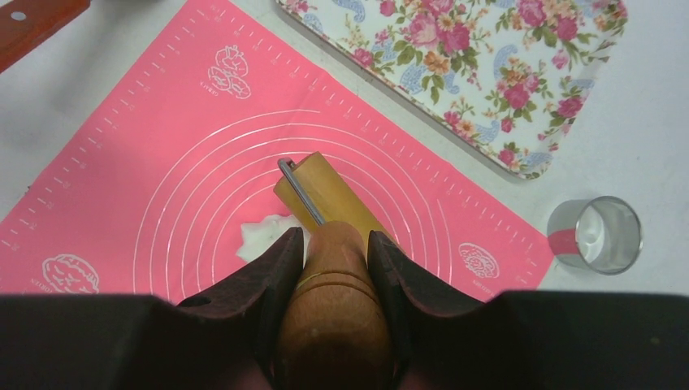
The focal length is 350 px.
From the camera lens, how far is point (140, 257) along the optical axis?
27.4cm

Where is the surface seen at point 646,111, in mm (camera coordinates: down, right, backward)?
(-85, 314, -359)

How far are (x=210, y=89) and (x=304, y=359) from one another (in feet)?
0.853

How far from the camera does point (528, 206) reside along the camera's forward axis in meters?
0.331

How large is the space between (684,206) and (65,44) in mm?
593

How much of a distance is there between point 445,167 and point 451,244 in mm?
69

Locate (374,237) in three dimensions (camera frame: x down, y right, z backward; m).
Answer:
(0.016, 0.012, -0.128)

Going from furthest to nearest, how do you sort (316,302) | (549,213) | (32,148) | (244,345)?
(549,213)
(32,148)
(316,302)
(244,345)

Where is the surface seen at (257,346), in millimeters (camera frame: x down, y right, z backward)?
(33, -18, -75)

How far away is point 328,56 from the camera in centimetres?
30.7

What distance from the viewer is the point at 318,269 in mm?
103

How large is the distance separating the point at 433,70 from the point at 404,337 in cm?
29.1

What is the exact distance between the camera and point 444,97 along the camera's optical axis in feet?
1.048

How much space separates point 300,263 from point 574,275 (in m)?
0.325

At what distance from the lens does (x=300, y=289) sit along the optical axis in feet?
0.315

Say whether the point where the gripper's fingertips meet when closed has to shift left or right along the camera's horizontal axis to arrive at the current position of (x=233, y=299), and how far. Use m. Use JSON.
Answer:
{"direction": "left", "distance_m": 0.020}

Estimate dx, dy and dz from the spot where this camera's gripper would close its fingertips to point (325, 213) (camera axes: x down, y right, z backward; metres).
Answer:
(-0.006, -0.008, -0.079)

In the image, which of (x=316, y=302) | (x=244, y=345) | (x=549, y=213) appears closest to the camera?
(x=244, y=345)

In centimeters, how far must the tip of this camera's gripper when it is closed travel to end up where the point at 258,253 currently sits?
14.1

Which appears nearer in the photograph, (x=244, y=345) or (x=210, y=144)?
(x=244, y=345)

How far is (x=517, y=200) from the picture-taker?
0.330m

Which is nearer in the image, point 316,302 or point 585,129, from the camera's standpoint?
point 316,302

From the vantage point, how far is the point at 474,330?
4.3 centimetres

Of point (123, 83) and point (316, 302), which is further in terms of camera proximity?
point (123, 83)

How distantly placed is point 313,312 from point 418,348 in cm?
3.1

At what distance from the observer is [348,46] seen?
0.307m

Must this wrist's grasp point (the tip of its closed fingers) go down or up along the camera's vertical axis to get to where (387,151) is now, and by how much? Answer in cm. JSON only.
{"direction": "up", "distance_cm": 5.6}
